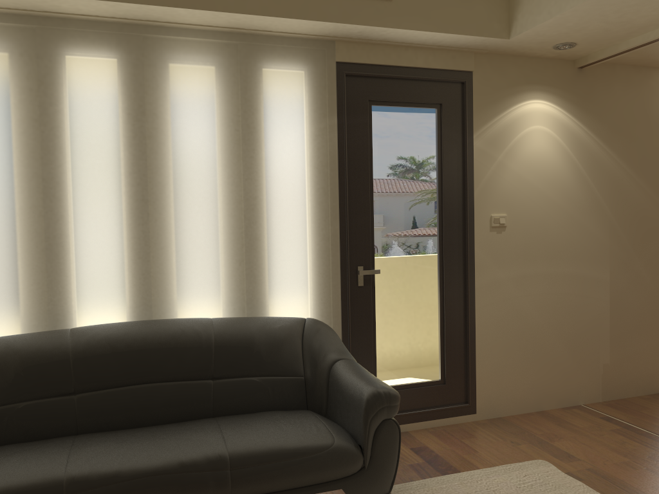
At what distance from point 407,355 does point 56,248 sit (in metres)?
2.31

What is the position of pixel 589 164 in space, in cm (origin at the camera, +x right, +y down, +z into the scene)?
(196, -63, 431)

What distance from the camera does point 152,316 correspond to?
10.9 feet

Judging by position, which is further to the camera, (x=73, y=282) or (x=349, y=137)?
(x=349, y=137)

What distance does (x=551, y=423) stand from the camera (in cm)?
399

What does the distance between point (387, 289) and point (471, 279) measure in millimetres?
629

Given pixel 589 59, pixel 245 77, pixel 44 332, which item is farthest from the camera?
pixel 589 59

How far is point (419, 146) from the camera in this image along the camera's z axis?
12.9 ft

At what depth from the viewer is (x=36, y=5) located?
2965mm

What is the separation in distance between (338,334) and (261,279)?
2.06 feet

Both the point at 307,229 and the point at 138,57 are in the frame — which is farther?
the point at 307,229

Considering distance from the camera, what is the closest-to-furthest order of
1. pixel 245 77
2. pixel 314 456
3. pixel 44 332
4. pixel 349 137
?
pixel 314 456
pixel 44 332
pixel 245 77
pixel 349 137

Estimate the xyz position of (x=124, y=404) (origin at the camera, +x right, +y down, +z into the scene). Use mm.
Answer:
(-1029, 793, 2864)

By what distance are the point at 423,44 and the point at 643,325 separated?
111 inches

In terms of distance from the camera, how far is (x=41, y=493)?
222cm

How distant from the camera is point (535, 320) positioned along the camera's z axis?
4.21 metres

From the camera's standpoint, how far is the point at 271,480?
2.50 m

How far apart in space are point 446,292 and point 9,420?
8.89ft

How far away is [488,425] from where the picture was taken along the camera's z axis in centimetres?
398

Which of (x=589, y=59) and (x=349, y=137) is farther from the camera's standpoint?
(x=589, y=59)

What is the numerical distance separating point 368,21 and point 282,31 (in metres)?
0.52

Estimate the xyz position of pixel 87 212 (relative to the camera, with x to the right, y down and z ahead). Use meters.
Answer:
(-1.35, -0.19, 3.20)

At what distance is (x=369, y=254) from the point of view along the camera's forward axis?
3792 mm
